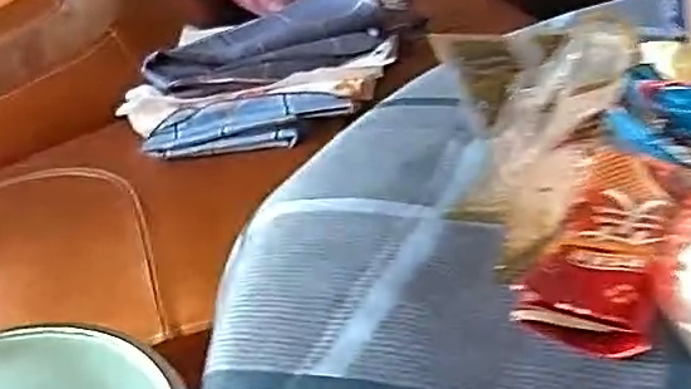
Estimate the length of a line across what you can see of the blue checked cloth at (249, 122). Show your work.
Actual span: about 27.2 cm
Endpoints: (149, 133), (354, 111)
Span in the image = sqrt((354 - 149)^2 + (133 - 111)^2) = 206 px
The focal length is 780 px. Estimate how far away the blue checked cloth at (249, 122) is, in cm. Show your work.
Depth = focal length * actual span / span in the image = 780 * 27.2 / 206 = 103.0 cm
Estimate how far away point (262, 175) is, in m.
0.93
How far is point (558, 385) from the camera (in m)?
0.22
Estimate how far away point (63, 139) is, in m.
1.20
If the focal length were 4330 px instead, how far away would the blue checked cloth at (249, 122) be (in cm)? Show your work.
Depth = focal length * actual span / span in the image = 4330 * 27.2 / 206 = 571.7 cm
